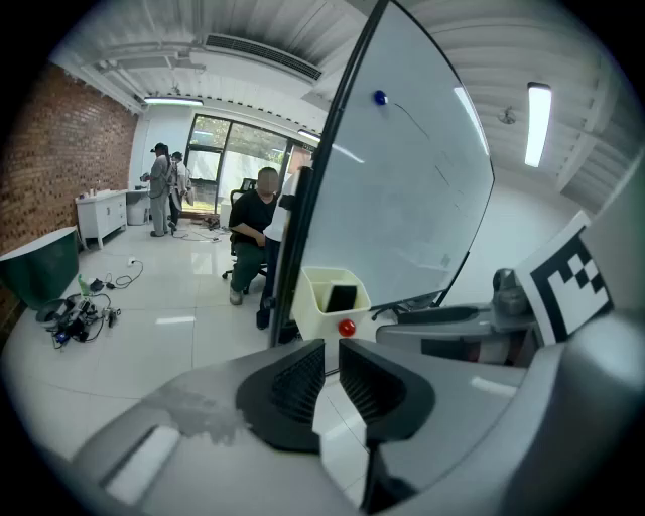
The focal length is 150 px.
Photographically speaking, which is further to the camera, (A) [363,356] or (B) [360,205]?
(B) [360,205]

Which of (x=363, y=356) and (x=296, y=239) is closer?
(x=363, y=356)

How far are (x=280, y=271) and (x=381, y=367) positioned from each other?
216 millimetres

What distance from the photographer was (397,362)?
0.202 feet

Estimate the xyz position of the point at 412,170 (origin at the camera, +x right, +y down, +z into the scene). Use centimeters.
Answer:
(19.9, -19.9, 28.6)

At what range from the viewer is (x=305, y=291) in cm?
24.7

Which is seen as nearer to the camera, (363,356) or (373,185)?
(363,356)

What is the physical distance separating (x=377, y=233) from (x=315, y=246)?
14.9 cm

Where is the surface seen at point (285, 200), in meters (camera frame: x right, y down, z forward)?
(-0.056, -0.085, 0.208)

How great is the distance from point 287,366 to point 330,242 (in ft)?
0.749

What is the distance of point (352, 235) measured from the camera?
0.291 metres

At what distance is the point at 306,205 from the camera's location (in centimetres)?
21.4

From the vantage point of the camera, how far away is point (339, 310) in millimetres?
267

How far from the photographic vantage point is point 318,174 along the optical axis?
0.204 meters

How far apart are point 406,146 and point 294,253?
31.4 centimetres

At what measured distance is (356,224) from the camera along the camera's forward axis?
28.4cm

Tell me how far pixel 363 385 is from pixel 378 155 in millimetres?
318

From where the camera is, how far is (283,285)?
10.09 inches

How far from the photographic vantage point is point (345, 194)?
0.801 feet

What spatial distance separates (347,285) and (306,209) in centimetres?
15.0

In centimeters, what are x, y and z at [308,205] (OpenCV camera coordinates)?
(-2.3, -8.0, 21.7)
